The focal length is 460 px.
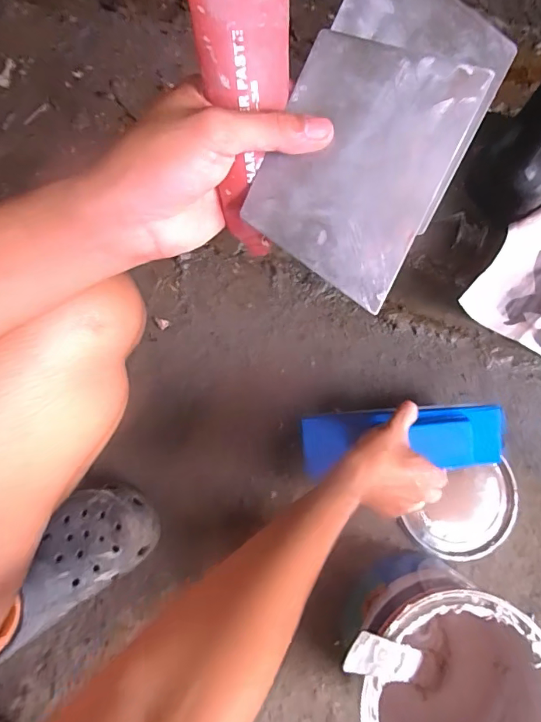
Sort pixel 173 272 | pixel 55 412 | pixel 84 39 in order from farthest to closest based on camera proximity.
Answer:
pixel 84 39 > pixel 173 272 > pixel 55 412

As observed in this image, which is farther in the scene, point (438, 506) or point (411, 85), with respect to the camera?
point (438, 506)

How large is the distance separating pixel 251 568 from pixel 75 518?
12.70 inches

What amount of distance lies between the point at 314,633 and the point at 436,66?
1.906 feet

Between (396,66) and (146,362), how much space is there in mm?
502

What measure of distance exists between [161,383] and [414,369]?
1.109 feet

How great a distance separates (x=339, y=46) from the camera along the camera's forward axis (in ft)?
0.786

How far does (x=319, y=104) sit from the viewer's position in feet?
0.812

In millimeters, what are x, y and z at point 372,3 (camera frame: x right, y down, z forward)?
(56, -195, 232)

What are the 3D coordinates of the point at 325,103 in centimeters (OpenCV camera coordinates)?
(3.2, -14.4, 24.7)

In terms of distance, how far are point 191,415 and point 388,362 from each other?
0.885ft

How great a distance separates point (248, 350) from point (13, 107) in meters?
0.556

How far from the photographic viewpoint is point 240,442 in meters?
0.619

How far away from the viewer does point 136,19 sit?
789mm

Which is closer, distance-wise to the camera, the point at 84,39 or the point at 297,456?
the point at 297,456

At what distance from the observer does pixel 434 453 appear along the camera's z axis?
50.8 cm

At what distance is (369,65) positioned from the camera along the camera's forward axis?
0.779ft

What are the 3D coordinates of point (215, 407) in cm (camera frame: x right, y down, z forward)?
(-6.6, 5.7, 63.1)

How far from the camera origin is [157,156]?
230 mm

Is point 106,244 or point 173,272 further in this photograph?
point 173,272

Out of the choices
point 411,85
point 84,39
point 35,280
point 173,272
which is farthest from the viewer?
point 84,39

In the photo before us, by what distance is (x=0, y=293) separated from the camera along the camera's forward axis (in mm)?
267

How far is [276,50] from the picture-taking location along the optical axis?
0.229 metres
